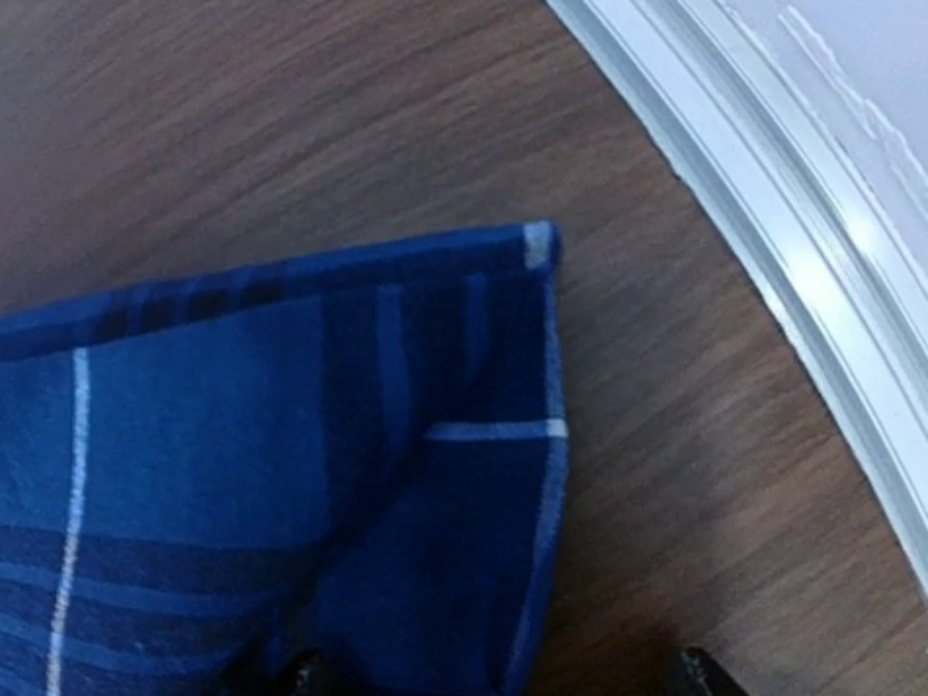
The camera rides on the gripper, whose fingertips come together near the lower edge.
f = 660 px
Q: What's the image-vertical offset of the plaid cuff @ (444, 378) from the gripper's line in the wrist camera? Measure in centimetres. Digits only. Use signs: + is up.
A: +4.0
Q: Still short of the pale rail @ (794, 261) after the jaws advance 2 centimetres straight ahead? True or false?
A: true
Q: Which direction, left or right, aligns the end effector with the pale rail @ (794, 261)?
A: right
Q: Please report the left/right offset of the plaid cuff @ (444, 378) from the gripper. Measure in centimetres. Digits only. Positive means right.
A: -0.9
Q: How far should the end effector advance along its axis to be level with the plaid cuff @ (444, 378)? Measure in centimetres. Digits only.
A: 2.8
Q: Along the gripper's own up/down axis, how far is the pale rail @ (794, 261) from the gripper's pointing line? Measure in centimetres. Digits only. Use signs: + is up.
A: +5.6
